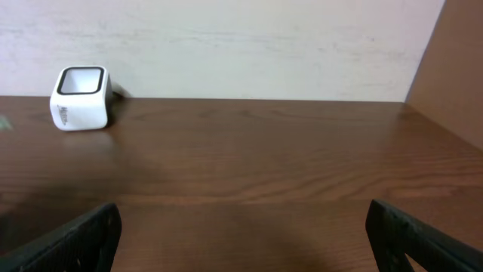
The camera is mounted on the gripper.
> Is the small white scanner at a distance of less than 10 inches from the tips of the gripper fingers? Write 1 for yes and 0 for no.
0
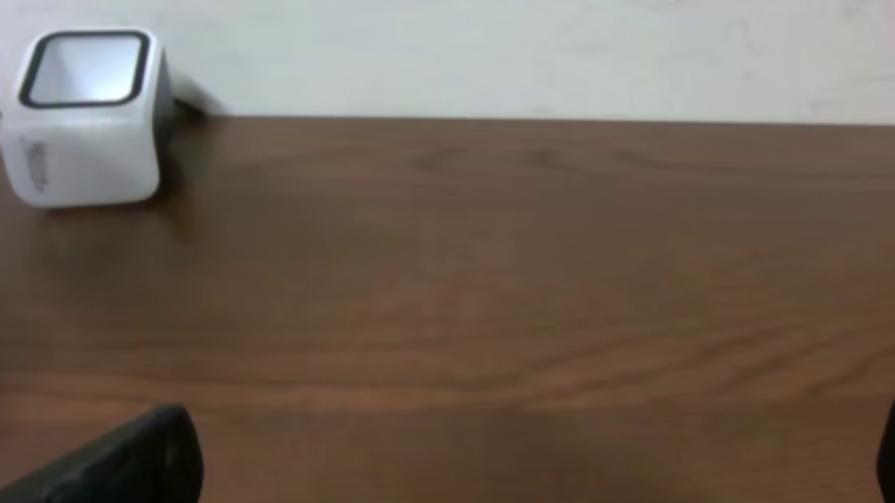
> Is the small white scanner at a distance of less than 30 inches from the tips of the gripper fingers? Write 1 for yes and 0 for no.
1
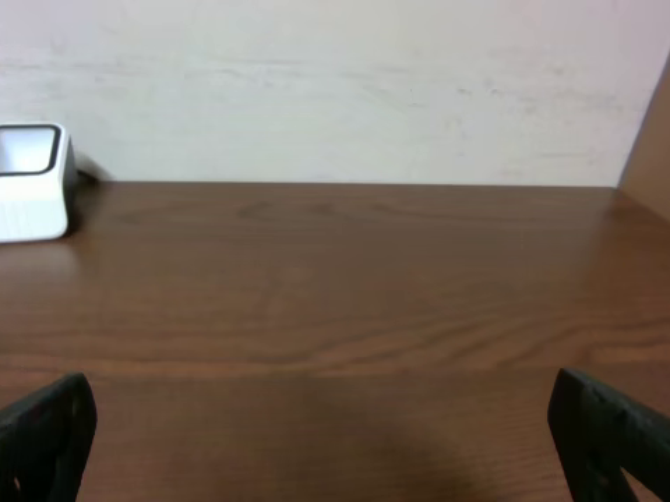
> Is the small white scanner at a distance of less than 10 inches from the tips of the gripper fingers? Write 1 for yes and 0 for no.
0
